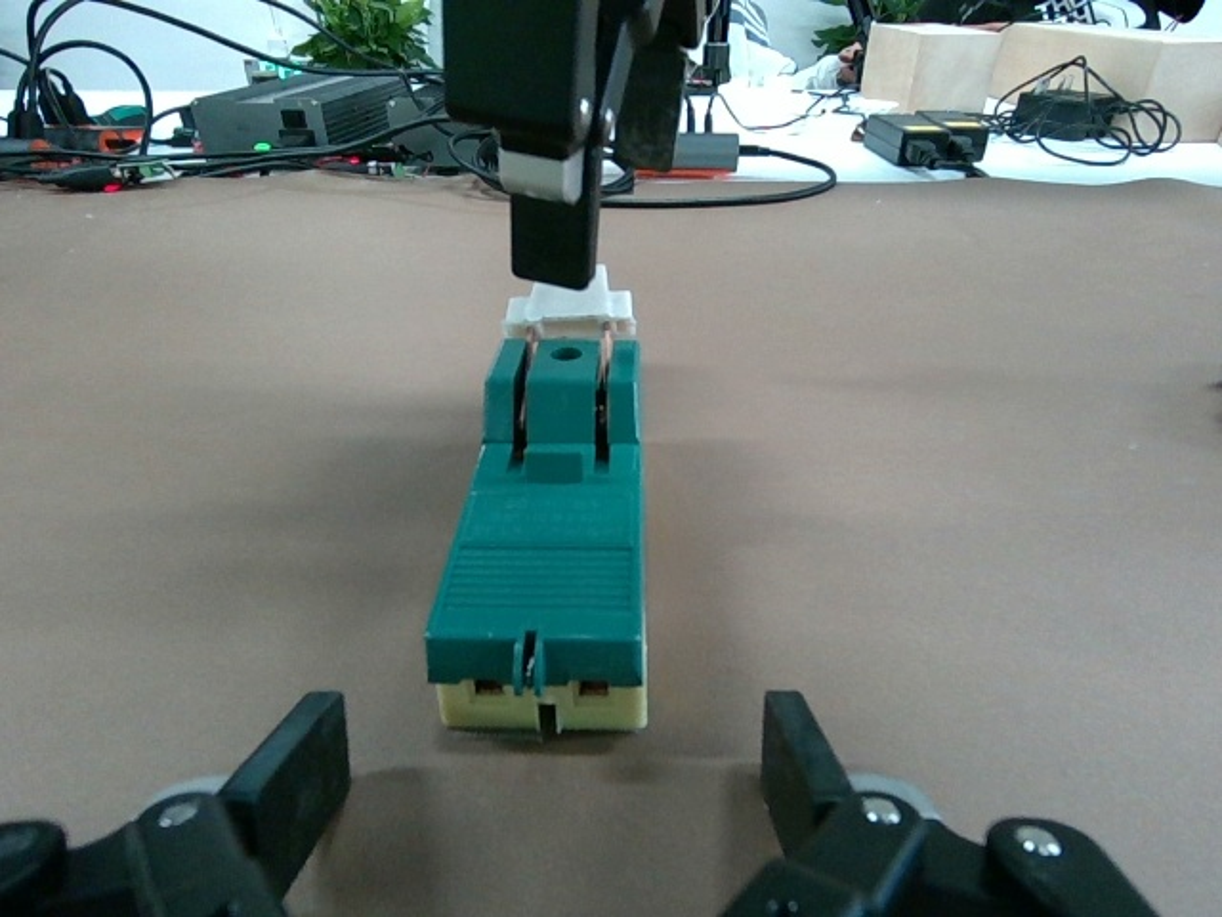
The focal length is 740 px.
Find the depth of the narrow green load switch at pixel (537, 621). Answer in centimeters. -> The camera is 14.6 cm from the narrow green load switch at pixel (537, 621).
Wider than 7 cm? I mean the narrow green load switch at pixel (537, 621). Reply YES or NO. -> NO
